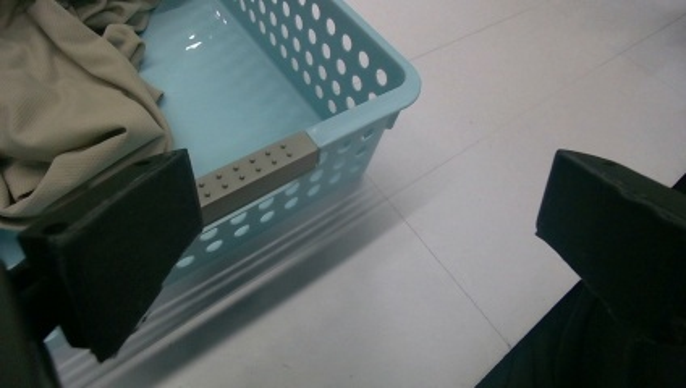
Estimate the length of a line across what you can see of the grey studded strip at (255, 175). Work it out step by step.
Physical size ≈ 1.6 cm
Endpoints: (246, 156), (265, 193)
Size in pixels = √((265 − 246)² + (193 − 156)²) = 42 px
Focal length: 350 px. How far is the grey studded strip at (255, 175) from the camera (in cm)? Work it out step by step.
Distance from the camera = focal length × physical size / size in pixels = 350 × 1.6 / 42 = 13.3 cm
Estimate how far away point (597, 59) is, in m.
0.331
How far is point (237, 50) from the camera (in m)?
0.270
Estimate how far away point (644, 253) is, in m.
0.064
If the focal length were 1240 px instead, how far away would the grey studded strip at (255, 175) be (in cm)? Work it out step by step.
Distance from the camera = focal length × physical size / size in pixels = 1240 × 1.6 / 42 = 47.2 cm
